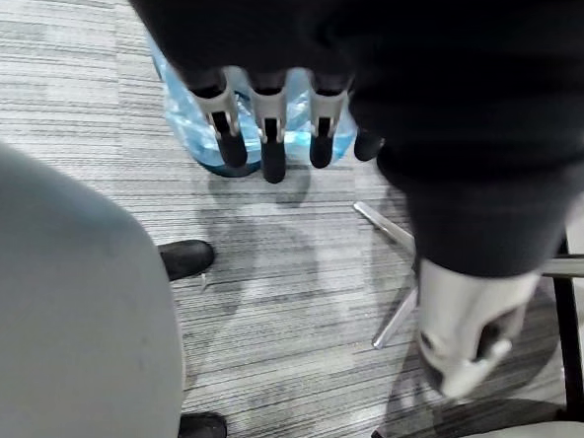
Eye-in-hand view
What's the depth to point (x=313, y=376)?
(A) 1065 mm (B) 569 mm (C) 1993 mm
(B) 569 mm
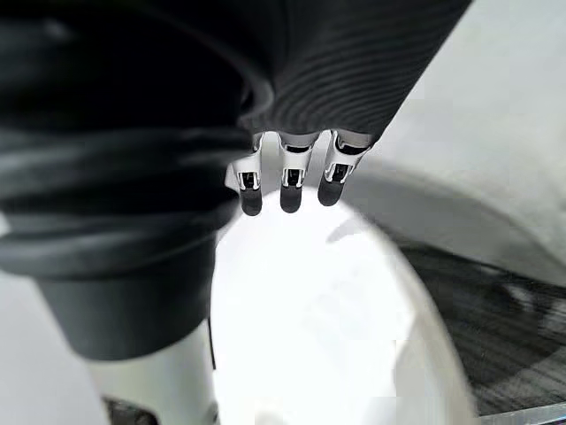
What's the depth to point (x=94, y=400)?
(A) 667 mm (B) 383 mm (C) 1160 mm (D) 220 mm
(A) 667 mm
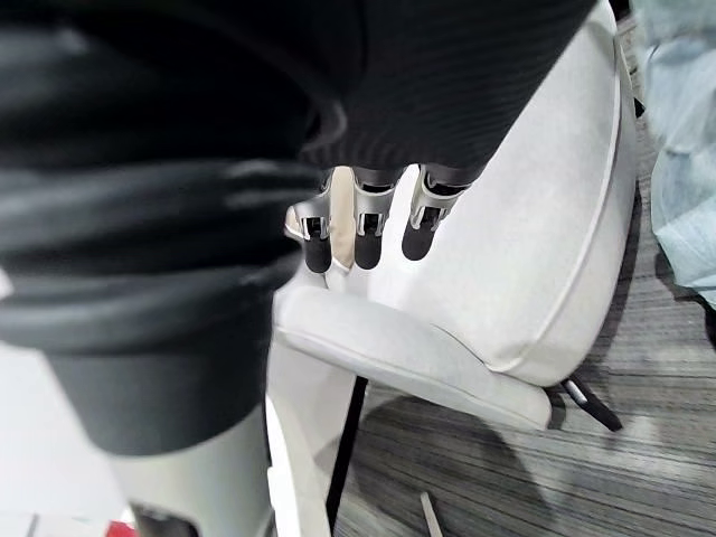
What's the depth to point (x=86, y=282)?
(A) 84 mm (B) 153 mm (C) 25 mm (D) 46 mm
(D) 46 mm
